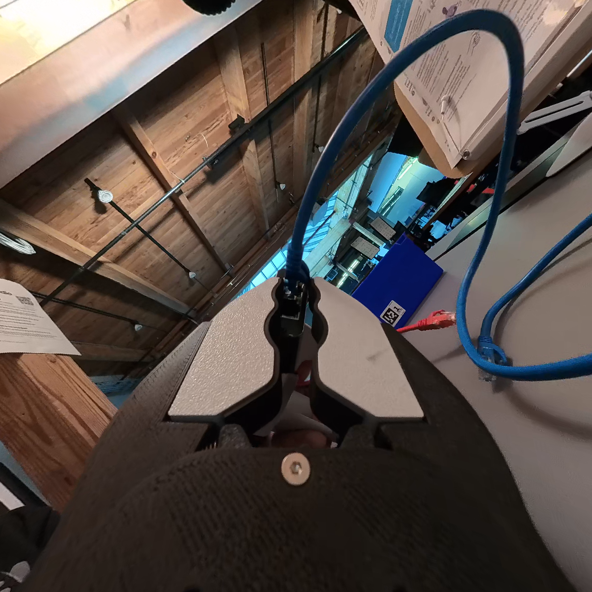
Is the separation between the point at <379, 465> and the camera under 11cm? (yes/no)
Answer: yes
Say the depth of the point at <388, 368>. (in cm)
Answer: about 7.7cm
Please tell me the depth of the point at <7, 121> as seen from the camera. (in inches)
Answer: about 48.5in
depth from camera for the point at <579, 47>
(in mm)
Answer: about 216mm
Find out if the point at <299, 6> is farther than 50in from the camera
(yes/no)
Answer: yes
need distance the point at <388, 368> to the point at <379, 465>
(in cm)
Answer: about 3.1cm
